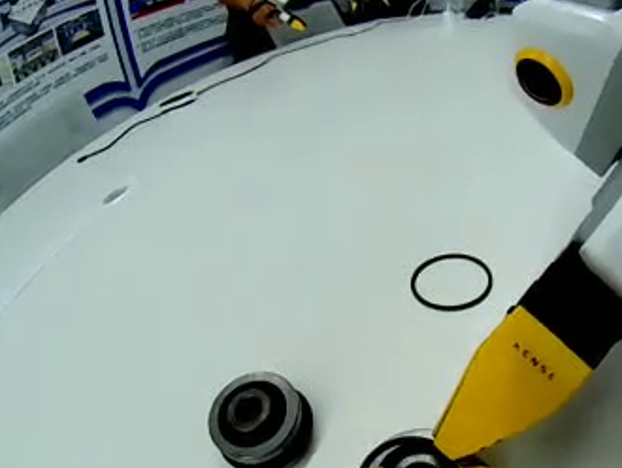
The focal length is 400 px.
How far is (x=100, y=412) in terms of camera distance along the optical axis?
0.649 feet

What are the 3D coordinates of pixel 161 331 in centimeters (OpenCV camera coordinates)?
(-9.9, 5.8, 24.0)

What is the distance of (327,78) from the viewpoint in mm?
682

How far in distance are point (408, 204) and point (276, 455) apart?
19.4 centimetres

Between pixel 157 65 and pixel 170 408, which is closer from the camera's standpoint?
pixel 170 408

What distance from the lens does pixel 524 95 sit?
0.143m

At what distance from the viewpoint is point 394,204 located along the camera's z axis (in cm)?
28.0

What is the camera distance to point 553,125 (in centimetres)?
14.1

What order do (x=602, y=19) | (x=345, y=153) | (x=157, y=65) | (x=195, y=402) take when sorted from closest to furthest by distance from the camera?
1. (x=602, y=19)
2. (x=195, y=402)
3. (x=345, y=153)
4. (x=157, y=65)

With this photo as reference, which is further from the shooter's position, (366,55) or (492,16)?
(492,16)

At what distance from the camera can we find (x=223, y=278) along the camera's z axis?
0.265m

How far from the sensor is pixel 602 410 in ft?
0.386

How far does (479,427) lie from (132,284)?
279mm

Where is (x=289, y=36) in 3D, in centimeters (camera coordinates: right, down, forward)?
(-12.5, -77.2, 144.6)

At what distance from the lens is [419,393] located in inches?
6.13

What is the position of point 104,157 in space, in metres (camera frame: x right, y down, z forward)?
(-0.417, -0.157, 0.710)

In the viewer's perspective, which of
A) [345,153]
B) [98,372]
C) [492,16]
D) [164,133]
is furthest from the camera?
[492,16]

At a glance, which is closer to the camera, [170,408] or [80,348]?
[170,408]

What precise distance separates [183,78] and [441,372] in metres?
2.574

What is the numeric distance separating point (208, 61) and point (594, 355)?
2.729 metres

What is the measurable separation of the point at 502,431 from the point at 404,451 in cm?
4.5

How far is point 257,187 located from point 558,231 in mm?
255

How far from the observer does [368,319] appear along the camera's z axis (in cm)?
19.9
